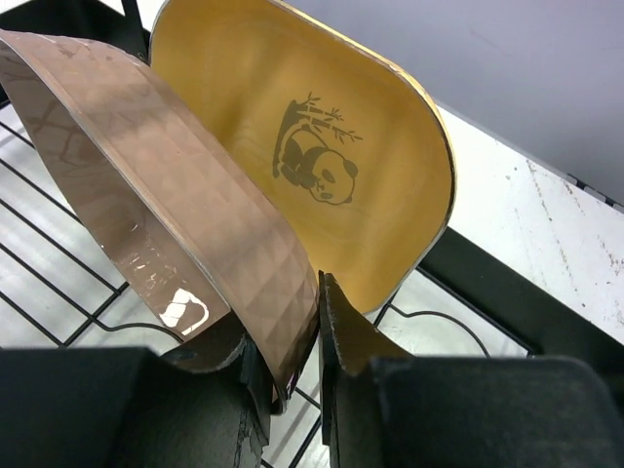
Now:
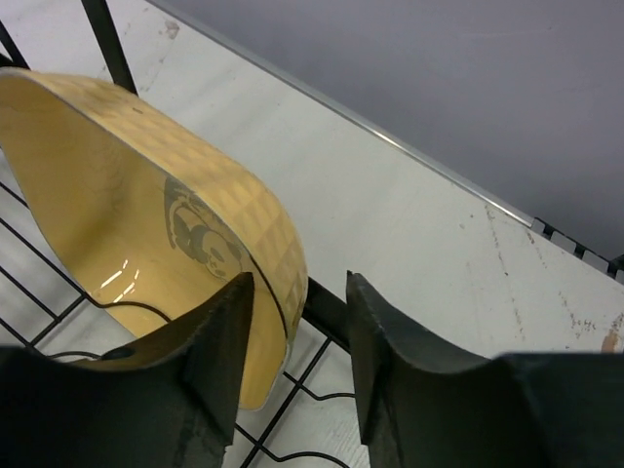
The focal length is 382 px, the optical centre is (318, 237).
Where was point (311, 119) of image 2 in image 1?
hidden
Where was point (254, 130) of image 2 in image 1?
hidden
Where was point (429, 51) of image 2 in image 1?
[478, 14]
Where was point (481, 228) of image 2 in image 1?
[524, 179]
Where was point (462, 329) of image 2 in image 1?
[516, 265]
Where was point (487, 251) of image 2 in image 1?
[531, 199]
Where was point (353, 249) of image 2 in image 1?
hidden
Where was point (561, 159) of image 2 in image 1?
[597, 116]
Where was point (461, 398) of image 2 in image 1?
on the gripper
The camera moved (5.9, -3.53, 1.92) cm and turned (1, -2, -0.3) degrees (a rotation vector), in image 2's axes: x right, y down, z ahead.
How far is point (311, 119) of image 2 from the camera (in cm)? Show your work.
In image 1: hidden, so can't triangulate
Depth by eye: about 32.3 cm
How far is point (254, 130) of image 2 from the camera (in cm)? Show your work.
In image 1: hidden, so can't triangulate
Depth by eye: about 30.9 cm
